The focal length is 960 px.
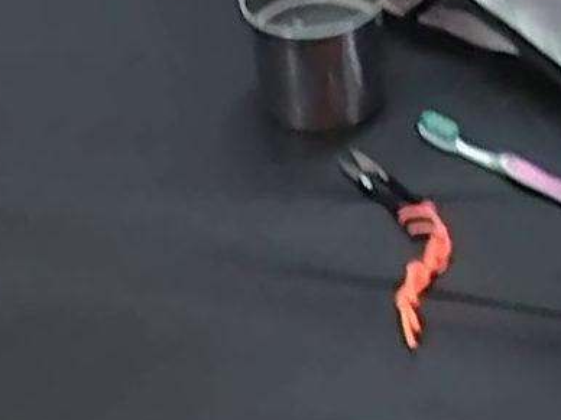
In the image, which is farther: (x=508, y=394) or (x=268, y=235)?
(x=268, y=235)

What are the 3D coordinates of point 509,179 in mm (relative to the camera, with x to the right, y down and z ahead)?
(155, -21, 646)

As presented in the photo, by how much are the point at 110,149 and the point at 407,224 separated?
0.262 m

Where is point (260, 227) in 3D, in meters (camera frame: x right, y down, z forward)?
(-0.013, 0.012, 0.666)

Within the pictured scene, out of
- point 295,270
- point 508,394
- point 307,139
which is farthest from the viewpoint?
point 307,139

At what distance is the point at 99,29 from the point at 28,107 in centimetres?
8.4

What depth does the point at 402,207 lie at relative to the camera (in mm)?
636

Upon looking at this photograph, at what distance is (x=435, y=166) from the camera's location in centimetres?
69.1

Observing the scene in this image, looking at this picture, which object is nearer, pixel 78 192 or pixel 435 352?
pixel 435 352

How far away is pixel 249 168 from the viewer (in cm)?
70.4

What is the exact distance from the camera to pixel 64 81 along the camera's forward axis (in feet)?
2.504

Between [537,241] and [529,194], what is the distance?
37mm

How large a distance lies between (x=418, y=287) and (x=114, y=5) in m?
0.360

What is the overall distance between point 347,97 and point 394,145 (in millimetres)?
52

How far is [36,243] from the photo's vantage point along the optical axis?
0.768 metres

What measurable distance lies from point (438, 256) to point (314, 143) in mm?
157

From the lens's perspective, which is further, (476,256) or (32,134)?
(32,134)

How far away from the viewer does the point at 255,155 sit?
0.709 metres

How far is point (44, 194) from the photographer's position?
0.769 metres

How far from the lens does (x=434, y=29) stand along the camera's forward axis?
0.785 m

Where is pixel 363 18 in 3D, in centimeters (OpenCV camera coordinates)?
(5.9, -13.7, 68.1)

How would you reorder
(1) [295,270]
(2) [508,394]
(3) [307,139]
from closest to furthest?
(2) [508,394] → (1) [295,270] → (3) [307,139]

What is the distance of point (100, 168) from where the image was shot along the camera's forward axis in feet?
2.506
